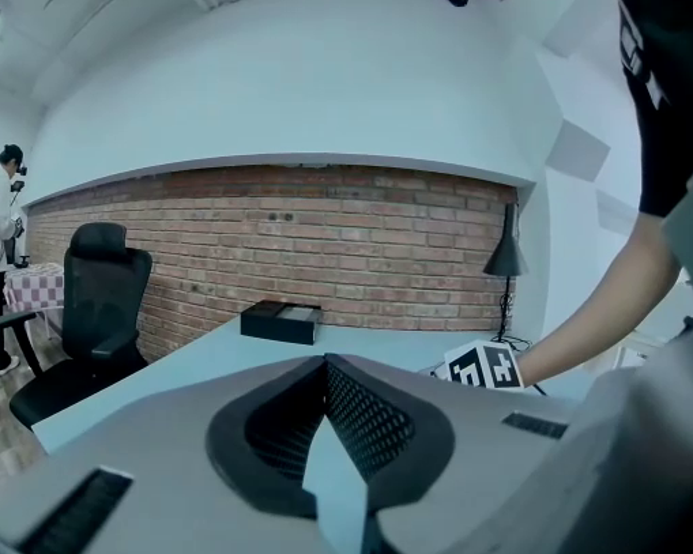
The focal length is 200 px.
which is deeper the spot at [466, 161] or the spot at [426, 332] the spot at [426, 332]
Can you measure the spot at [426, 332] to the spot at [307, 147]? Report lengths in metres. 0.866 metres
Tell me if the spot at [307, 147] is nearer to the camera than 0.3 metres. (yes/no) no
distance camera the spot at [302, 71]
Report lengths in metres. 0.607 metres
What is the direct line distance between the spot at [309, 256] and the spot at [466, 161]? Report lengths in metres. 0.724 metres
